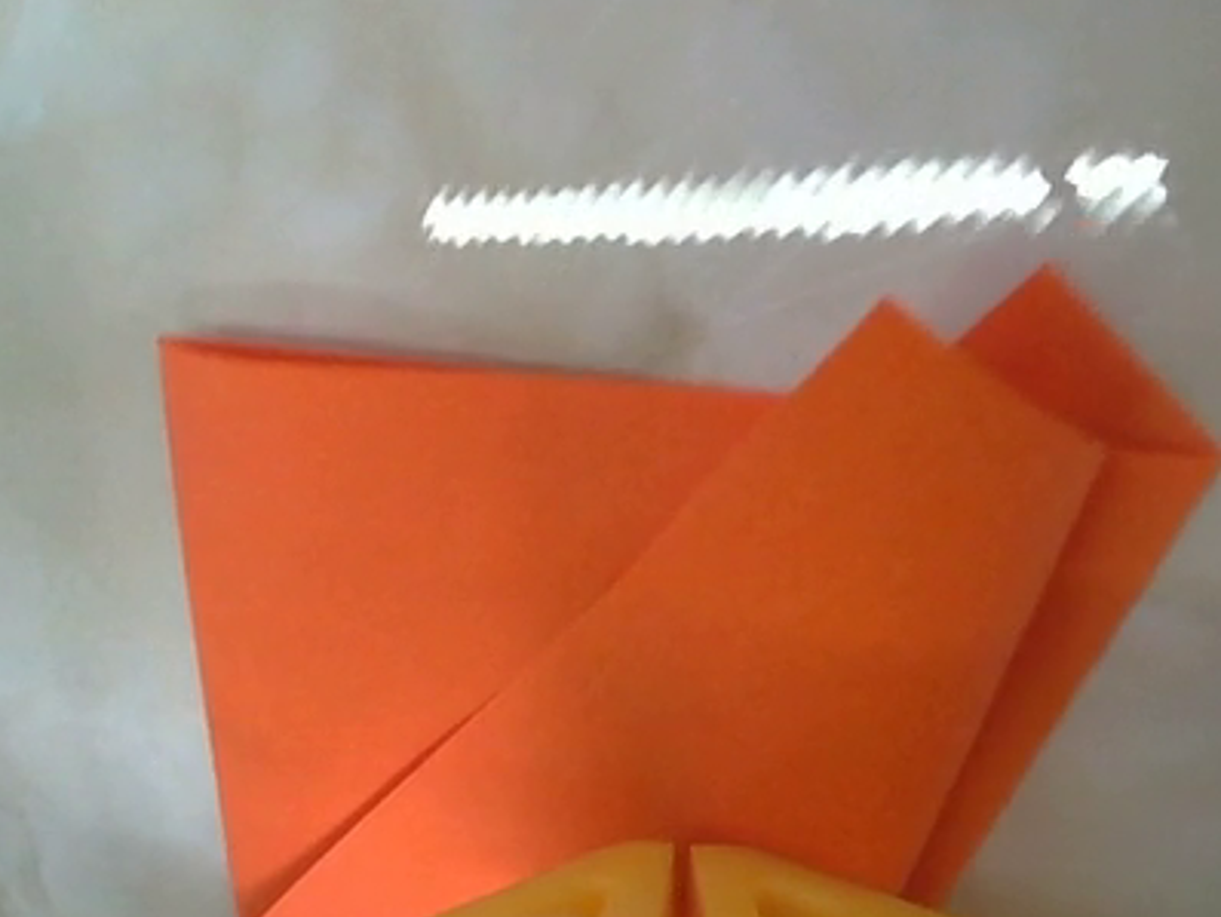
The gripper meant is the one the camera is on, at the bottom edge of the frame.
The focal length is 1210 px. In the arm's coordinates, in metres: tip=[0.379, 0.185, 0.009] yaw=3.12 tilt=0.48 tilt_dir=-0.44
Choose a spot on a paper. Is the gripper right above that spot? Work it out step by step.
Paper: at (529, 621)
Where the gripper would land: (690, 898)
Error right in the image ~ -0.010 m
Error up in the image ~ 0.024 m
Image right, in the arm's axes = (cos(yaw), sin(yaw)) = (cos(3.12), sin(3.12)) = (-1.000, 0.022)
Image up, in the arm's axes = (-sin(yaw), cos(yaw)) = (-0.022, -1.000)
Move = error right * image right + error up * image up = -0.010 * (-1.000, 0.022) + 0.024 * (-0.022, -1.000) = (0.009, -0.024) m
New position = tip + move = (0.379, 0.185) + (0.009, -0.024) = (0.388, 0.161) m
Distance to move = sqrt(0.009**2 + (-0.024)**2) = 0.026 m
Lined up (within 0.02 m)? 0.026 >= 0.02, so no
